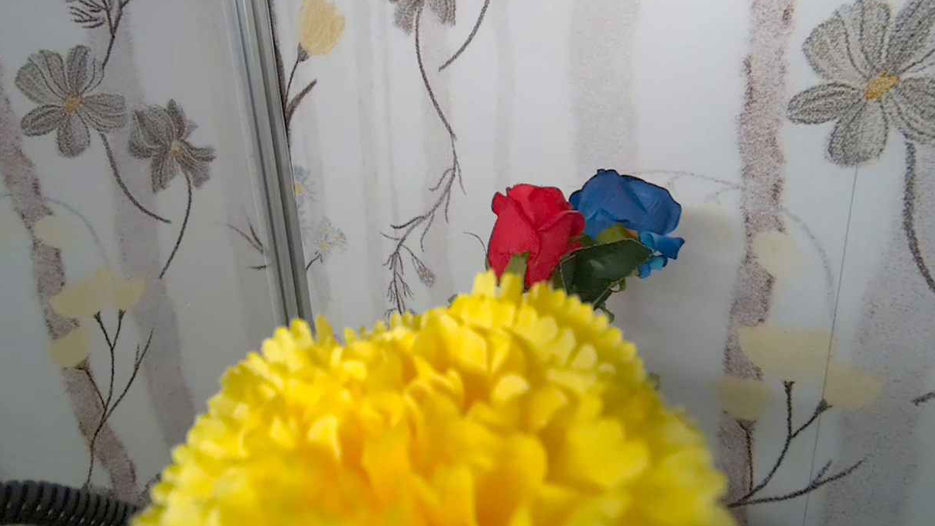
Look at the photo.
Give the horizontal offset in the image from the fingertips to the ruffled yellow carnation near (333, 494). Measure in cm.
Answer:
1.4 left
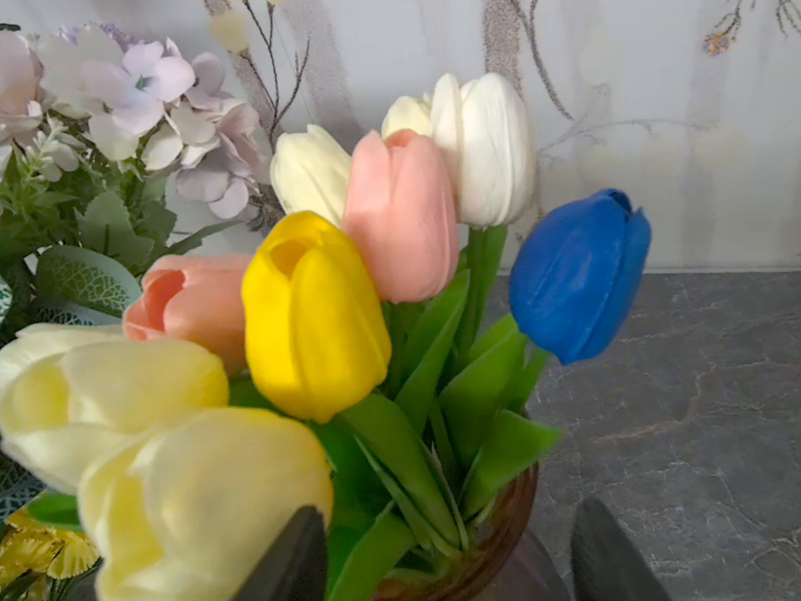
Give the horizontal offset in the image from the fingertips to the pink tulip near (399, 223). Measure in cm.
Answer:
1.1 left
